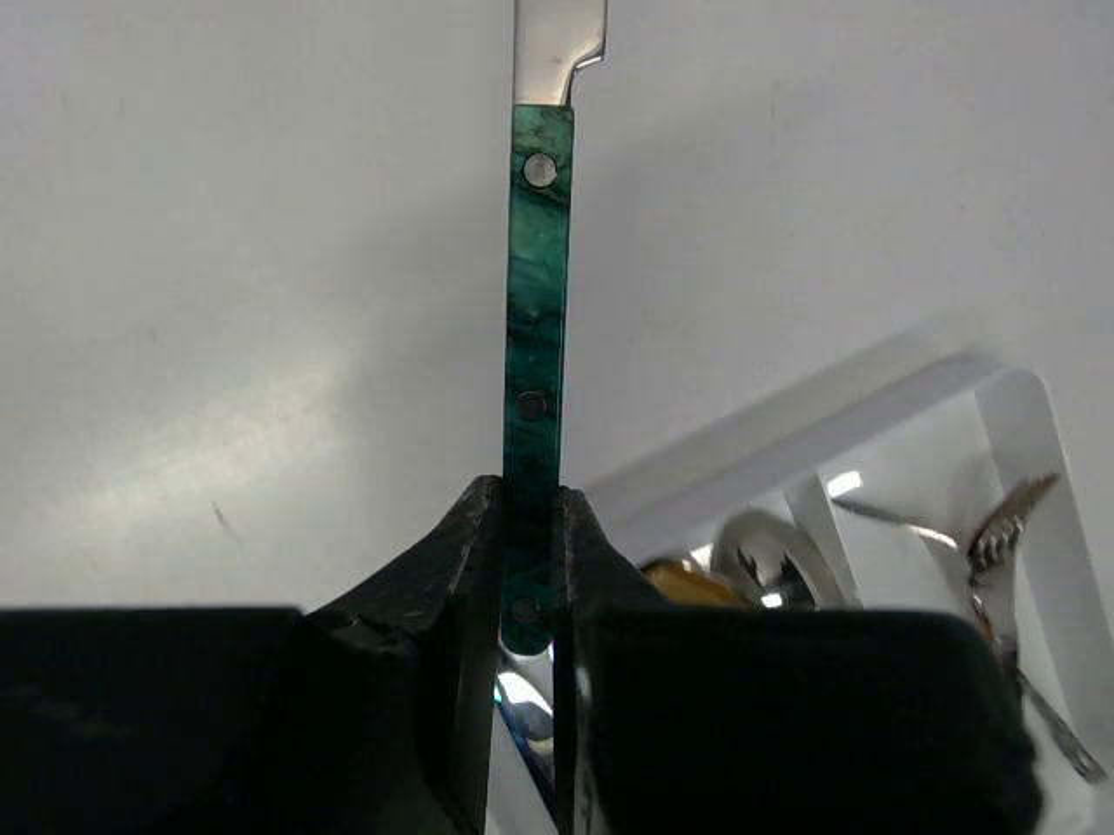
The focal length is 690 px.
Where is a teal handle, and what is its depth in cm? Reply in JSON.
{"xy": [540, 129], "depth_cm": 12.9}
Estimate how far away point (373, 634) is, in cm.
6.8
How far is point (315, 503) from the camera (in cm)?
24.3
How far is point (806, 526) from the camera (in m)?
0.29
